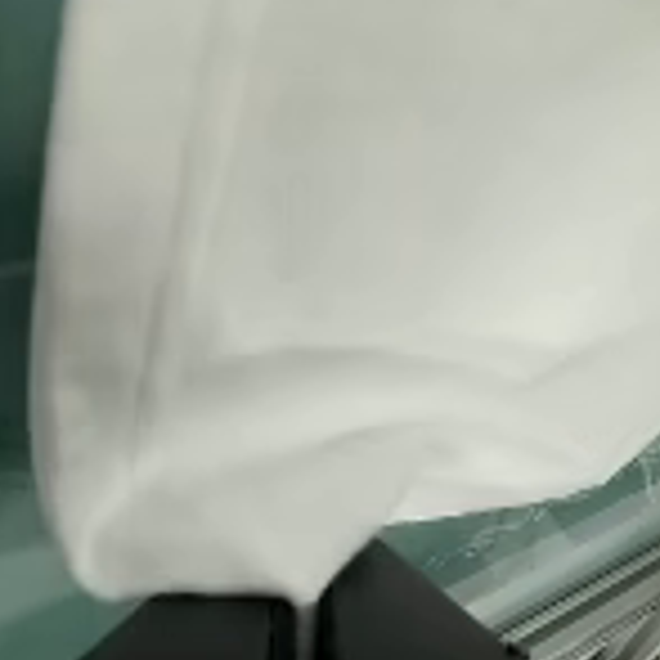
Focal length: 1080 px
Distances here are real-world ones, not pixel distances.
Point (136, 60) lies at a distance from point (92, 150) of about 9 mm.
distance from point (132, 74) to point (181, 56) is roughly 5 mm
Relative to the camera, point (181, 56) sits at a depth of 100 mm.
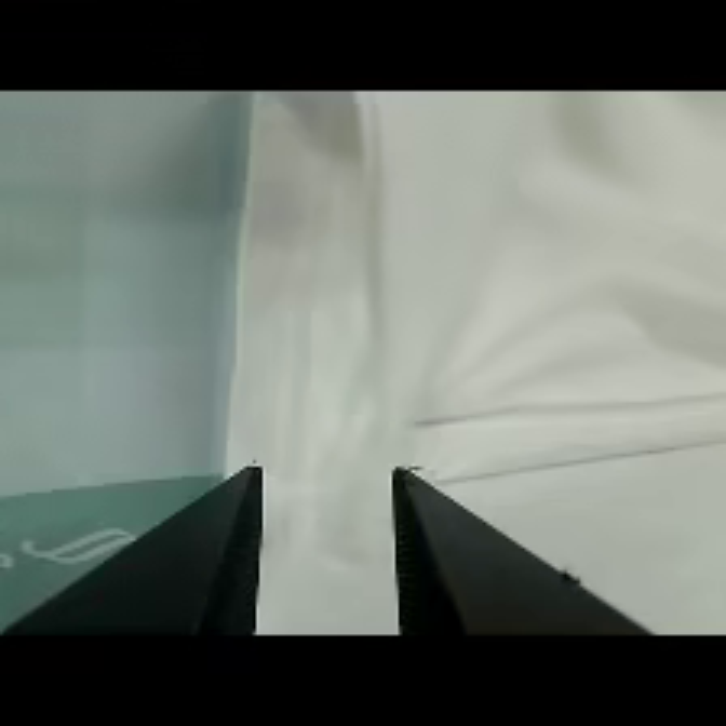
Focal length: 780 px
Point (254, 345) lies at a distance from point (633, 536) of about 186 mm.
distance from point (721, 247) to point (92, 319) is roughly 206 mm
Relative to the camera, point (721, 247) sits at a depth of 265 mm.
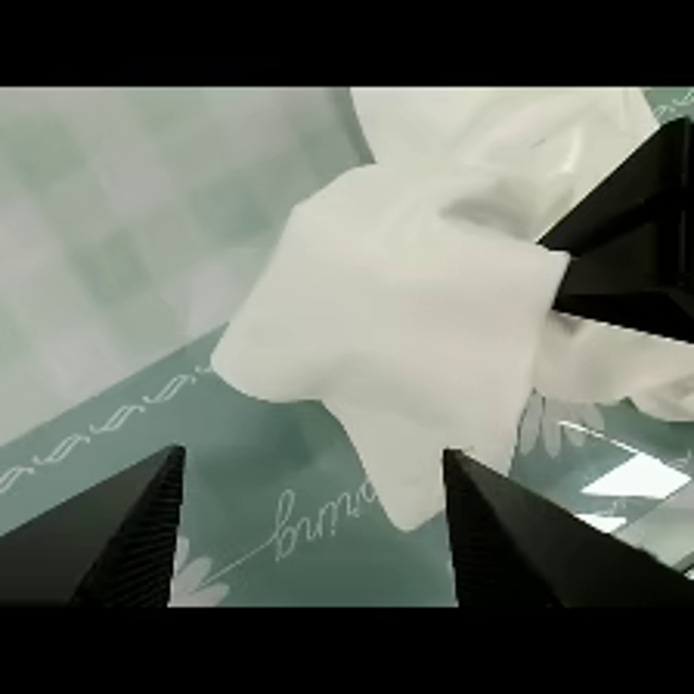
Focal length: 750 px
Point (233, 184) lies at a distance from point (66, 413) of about 168 mm.
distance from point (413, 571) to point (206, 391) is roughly 180 mm
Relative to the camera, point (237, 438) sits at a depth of 455 mm.
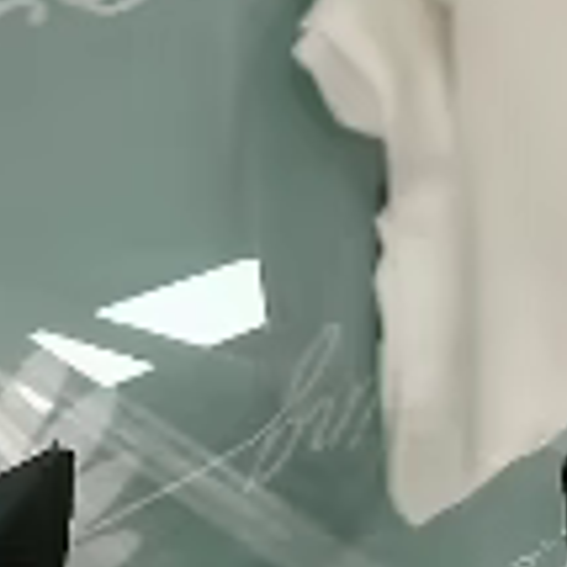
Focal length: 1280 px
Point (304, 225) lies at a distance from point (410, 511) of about 111 mm.
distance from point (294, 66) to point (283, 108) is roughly 10 mm
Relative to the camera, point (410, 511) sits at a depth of 370 mm.
